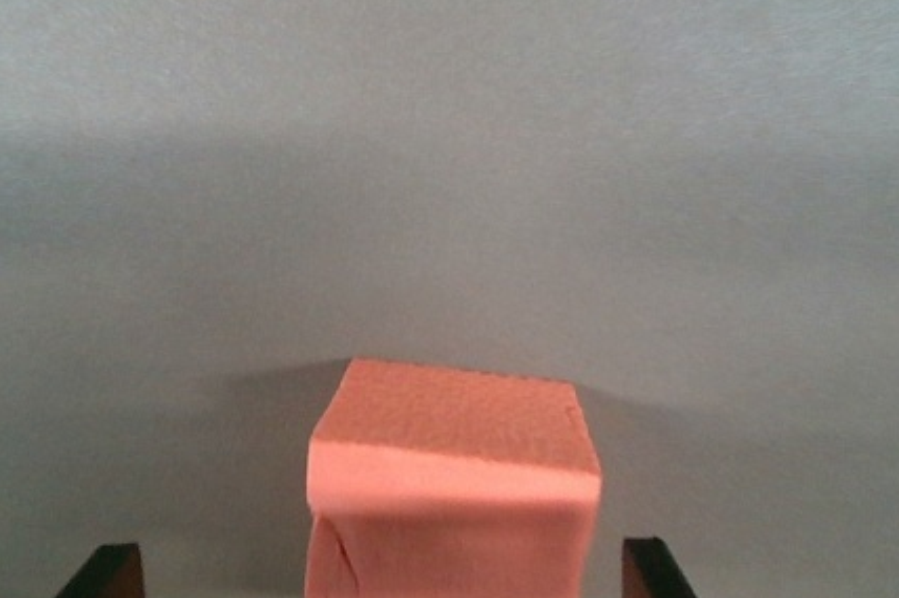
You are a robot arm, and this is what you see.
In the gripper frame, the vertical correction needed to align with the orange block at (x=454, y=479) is 0.02 m up.
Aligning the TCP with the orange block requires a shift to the right.
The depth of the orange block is 0.15 m.
